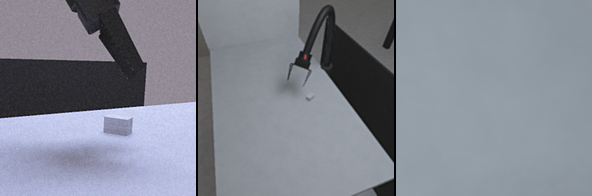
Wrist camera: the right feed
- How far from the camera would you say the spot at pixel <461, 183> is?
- 25.9 centimeters.
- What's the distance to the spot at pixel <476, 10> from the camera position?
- 33.3 centimeters.
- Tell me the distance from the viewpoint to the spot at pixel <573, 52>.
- 34.4 centimeters.
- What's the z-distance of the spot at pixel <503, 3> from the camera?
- 34.6 centimeters.
